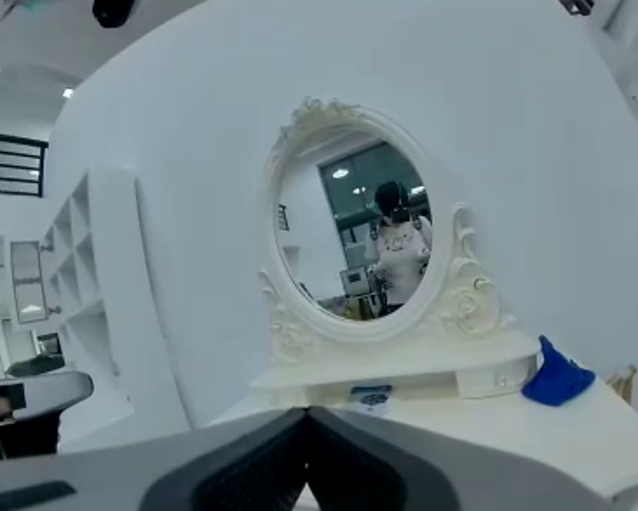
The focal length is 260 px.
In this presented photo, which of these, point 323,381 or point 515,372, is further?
point 323,381

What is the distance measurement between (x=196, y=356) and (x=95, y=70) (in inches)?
104.42

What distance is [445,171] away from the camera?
2.018 feet

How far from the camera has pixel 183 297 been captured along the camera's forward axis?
102.0 centimetres

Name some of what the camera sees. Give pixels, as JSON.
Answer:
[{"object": "blue cloth", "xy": [555, 375]}]

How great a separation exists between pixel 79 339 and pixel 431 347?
72.50 inches

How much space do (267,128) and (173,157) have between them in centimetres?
52.4

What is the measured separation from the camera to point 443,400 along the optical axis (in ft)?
1.67

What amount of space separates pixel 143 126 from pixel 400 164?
133.6cm

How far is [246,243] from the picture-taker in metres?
0.88

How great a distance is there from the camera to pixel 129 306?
99.5 centimetres

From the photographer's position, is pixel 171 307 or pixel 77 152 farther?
pixel 77 152

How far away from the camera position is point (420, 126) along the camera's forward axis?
0.64 m

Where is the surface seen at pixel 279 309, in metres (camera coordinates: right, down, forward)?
(-0.120, 0.165, 0.785)

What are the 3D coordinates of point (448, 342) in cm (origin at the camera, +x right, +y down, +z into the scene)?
(32.0, 20.9, 58.9)

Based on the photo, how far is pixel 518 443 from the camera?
299 mm

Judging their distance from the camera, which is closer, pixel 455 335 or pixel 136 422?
pixel 455 335

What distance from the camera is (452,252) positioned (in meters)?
0.60
